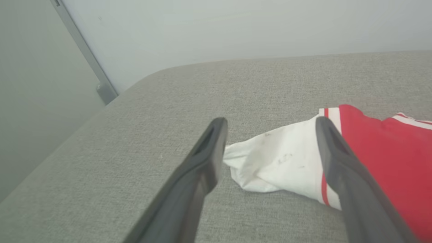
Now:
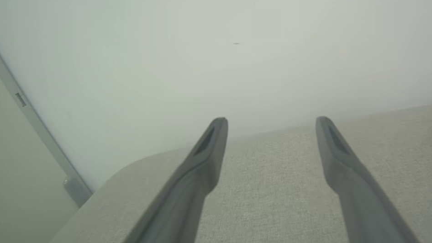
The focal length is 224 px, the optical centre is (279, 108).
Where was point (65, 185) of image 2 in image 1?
[97, 90]
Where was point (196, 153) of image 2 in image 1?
on the gripper
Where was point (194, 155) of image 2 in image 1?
on the gripper
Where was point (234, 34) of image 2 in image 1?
out of view
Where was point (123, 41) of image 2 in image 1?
out of view
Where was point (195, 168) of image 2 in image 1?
on the gripper
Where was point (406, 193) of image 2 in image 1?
out of view
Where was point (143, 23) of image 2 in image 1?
out of view
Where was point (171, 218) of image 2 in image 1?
on the gripper
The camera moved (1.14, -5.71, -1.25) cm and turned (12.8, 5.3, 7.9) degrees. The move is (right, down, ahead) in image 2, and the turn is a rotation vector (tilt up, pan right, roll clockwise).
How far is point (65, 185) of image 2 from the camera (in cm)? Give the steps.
Same point in image 1: (97, 90)
Lens distortion: too large to triangulate
Depth ≈ 66.0 cm
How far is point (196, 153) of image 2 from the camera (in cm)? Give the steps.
Same point in image 1: it moves with the camera, so can't triangulate
Depth ≈ 8.6 cm
